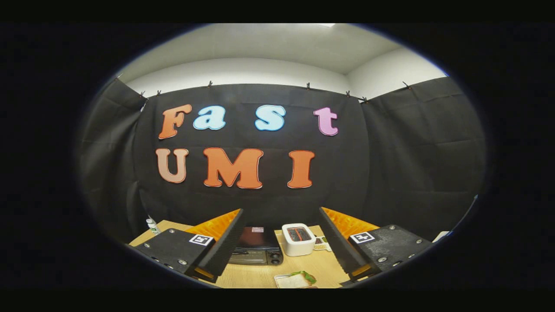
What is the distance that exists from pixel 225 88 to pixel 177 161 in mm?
691

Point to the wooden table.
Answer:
(260, 273)

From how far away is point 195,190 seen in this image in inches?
30.90

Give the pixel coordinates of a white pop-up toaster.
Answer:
[298, 238]

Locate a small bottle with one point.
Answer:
(153,226)

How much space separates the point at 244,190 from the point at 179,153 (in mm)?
540

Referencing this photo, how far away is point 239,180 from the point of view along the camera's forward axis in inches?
32.94

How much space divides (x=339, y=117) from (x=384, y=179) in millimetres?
676

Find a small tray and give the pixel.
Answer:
(279, 280)

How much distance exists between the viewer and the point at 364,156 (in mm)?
1013

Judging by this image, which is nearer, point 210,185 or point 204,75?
point 210,185

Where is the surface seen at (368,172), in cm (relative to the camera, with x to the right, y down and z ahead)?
(71.5, 10.4, 101.3)

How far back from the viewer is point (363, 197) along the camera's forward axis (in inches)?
38.91

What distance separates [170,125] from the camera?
0.77 metres

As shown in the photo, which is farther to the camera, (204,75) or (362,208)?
(204,75)

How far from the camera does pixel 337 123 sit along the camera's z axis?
98.8 centimetres

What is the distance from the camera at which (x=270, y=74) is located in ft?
5.95

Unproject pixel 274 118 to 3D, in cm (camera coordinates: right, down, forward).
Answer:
(-4.6, -32.5, 90.0)

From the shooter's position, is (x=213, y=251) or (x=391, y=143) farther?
(x=391, y=143)

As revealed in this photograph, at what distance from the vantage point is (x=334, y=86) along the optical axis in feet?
6.78

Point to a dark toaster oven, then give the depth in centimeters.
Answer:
(256, 250), 42.7 centimeters

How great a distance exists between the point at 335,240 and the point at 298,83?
7.691ft
